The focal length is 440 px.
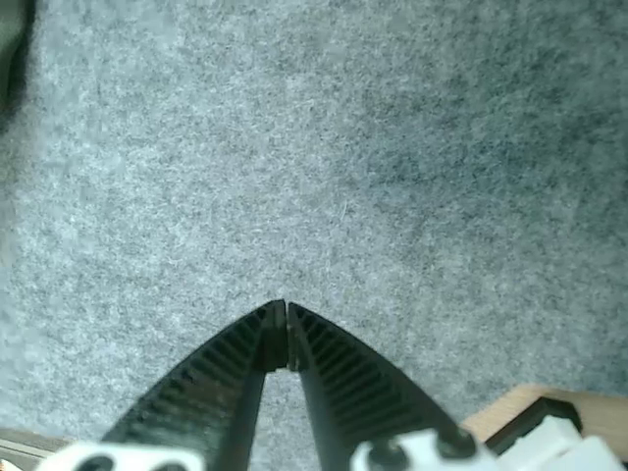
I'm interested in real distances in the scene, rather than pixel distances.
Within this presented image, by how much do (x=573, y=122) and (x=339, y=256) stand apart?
0.321ft

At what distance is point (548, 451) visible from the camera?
0.179 meters

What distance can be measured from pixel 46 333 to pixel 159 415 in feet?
0.527

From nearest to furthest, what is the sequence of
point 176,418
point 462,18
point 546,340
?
point 176,418, point 462,18, point 546,340

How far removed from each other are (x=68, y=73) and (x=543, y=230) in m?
0.194

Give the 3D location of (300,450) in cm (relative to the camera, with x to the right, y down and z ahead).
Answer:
(-0.6, 10.3, 21.4)

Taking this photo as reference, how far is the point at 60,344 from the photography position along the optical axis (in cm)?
21.4

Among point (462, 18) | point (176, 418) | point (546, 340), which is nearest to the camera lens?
point (176, 418)

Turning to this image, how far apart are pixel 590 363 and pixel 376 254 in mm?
96

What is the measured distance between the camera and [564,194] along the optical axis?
0.536ft

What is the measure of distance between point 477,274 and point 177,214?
12.5cm

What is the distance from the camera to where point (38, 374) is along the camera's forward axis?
221mm

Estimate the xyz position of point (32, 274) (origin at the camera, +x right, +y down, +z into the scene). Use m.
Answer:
(-0.129, 0.017, 0.205)

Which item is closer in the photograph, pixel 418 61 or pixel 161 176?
pixel 418 61

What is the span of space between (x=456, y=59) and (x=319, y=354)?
114mm

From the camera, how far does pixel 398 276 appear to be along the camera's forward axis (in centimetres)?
18.1

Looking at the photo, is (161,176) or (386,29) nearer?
(386,29)

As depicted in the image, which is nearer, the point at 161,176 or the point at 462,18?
the point at 462,18

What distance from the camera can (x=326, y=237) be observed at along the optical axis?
7.11 inches

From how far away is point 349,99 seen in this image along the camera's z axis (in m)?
0.164

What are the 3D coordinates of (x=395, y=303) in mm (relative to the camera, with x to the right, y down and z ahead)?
(35, 28, 184)

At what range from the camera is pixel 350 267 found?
0.600 feet

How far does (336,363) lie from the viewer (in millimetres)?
104
